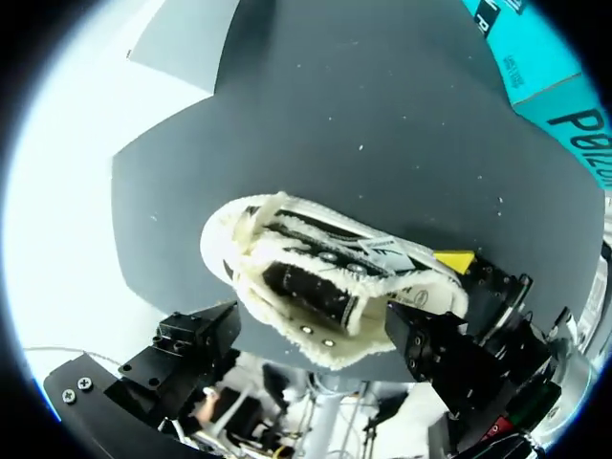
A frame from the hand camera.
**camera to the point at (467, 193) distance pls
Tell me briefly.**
Somewhere near 0.155 m.

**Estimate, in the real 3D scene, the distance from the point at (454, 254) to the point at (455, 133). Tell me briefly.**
About 0.120 m.

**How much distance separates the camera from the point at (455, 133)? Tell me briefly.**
Roughly 0.145 m.

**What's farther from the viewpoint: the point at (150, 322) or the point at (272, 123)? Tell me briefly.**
I'd go with the point at (150, 322).

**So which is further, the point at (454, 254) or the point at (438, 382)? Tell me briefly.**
The point at (454, 254) is deeper.

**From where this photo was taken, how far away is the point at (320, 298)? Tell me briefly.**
0.139 m, roughly.

